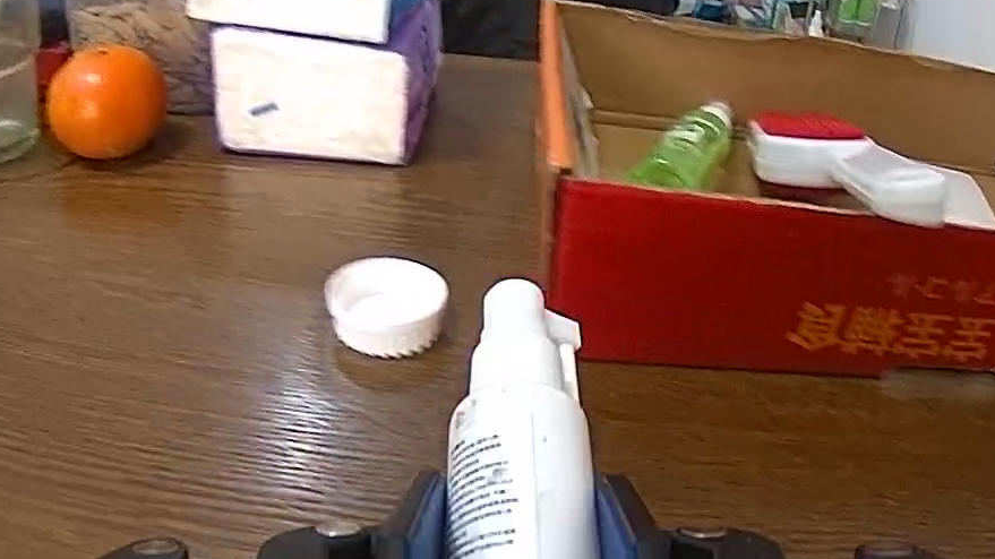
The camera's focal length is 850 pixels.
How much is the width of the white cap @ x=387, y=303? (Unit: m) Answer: 0.042 m
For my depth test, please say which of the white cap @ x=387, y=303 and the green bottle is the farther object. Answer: The green bottle
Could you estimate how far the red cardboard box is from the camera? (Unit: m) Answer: 0.274 m
